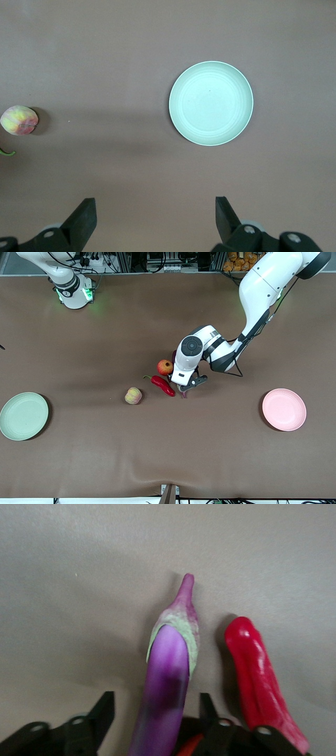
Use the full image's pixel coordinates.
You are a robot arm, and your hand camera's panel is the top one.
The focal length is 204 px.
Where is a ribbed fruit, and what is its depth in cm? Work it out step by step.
Location: (20, 120)
Edges: (12, 134), (26, 106)
Size in the image = √((26 - 12)² + (134 - 106)²) = 31 px
Actual size ≈ 7.8 cm
Distance = focal length × actual size / size in the image = 204 × 7.8 / 31 = 51.3 cm
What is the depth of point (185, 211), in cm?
60.7
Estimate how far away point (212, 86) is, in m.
0.550
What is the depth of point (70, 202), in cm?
60.3
